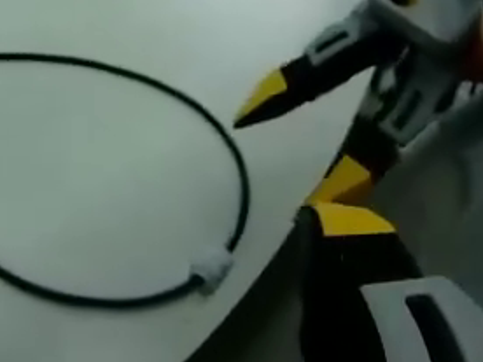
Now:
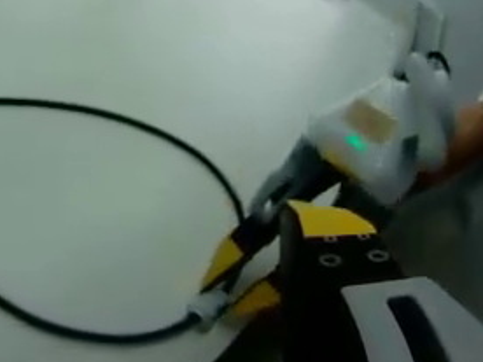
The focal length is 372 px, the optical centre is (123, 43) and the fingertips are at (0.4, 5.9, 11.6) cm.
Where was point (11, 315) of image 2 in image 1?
[7, 283]
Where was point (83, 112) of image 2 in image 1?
[75, 65]
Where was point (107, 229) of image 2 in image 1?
[103, 187]
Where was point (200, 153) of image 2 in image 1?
[198, 103]
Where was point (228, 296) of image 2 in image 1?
[231, 255]
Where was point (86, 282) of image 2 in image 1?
[83, 245]
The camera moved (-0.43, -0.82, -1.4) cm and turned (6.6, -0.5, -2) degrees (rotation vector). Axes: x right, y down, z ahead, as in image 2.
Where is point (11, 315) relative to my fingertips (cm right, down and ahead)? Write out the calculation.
Match in image 1: (7, 283)
Lens distortion: too large to triangulate
Estimated depth: about 17.3 cm
Right of the camera: about -6.8 cm
Down from the camera: about 16.5 cm
Offset = (right, down, depth) - fingertips = (-6.8, 16.5, 17.3) - (0.4, 5.9, 11.6) = (-7.2, 10.6, 5.7) cm
Between the fingers? no
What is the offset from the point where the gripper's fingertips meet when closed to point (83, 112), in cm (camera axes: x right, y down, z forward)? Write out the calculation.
Match in image 1: (75, 65)
Lens distortion: small
Corrected for the turn = (75, 65) rotated by (-6.6, 0.5, 2) degrees = (76, 107)
Shift in x = 76 - 83 = -7 px, too small to triangulate
Estimated depth: about 35.8 cm
Right of the camera: about -4.0 cm
Down from the camera: about 6.7 cm
Offset = (right, down, depth) - fingertips = (-4.0, 6.7, 35.8) - (0.4, 5.9, 11.6) = (-4.4, 0.8, 24.2) cm
Between the fingers? no
